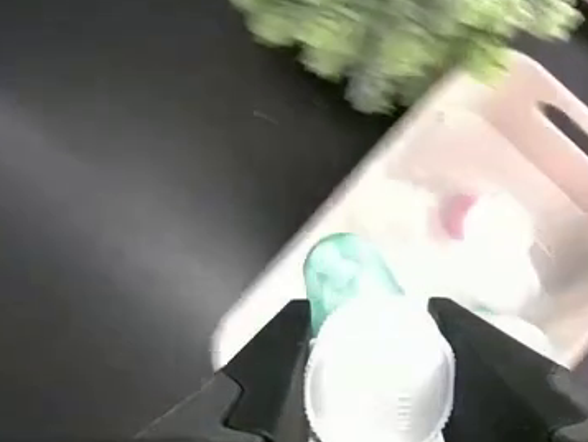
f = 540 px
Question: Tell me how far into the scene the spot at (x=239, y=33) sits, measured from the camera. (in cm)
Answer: around 31.5 centimeters

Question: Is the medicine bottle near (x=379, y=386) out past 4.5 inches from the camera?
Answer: no

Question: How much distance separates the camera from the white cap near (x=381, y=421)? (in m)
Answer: around 0.085 meters

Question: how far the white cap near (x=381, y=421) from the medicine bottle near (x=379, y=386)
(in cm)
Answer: around 0.6 centimeters

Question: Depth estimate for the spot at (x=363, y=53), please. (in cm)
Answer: around 20.8 centimeters

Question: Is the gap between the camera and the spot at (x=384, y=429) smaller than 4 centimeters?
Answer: no

